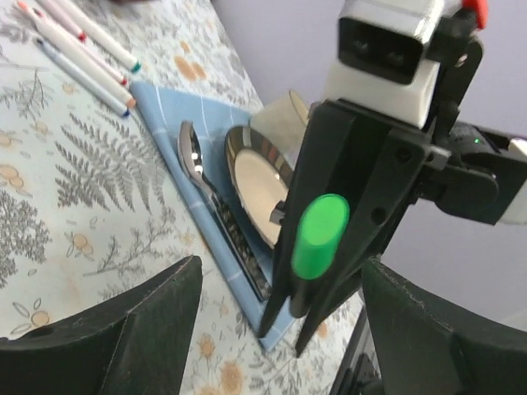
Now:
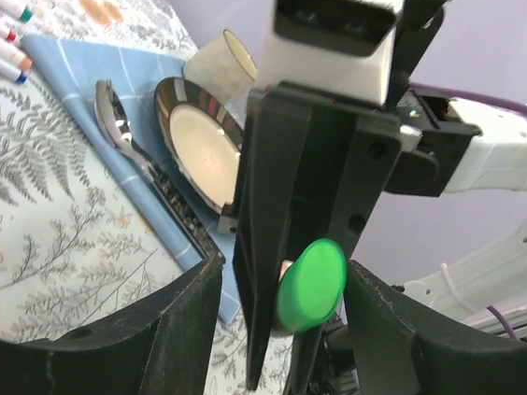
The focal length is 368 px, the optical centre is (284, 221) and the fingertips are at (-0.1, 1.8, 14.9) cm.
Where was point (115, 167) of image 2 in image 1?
[186, 193]
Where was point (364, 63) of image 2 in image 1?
[406, 90]
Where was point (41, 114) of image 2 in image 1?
[135, 142]
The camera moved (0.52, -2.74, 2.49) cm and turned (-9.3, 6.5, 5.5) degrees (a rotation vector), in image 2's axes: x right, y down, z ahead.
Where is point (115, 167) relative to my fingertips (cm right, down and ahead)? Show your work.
Same point in image 1: (186, 193)
Lens distortion: small
With the camera's turn undone = (186, 193) rotated by (9.3, -6.5, -5.5) degrees = (131, 142)
Shift in y = 142 - 167 = -25 px
Pixels from centre = 142 - 221 = -79 px
Depth = (focal length × move down - pixels from centre × move ahead) / shift = (368 × (-2.74) - (-79) × 2.49) / (-25) = (-1008.32 - (-196.71)) / (-25) = -811.61 / (-25) = 32.5 cm
Right of the camera = (x - centre x) × depth / focal length = (115 - 284) × 32.5 / 368 = -14.9 cm
Down from the camera = (y - centre y) × depth / focal length = (167 - 221) × 32.5 / 368 = -4.8 cm
From the fingertips = (right, down, depth) - fingertips = (-14.9, -4.8, 32.5) - (-0.1, 1.8, 14.9) = (-14.8, -6.6, 17.6) cm
Between the fingers? no
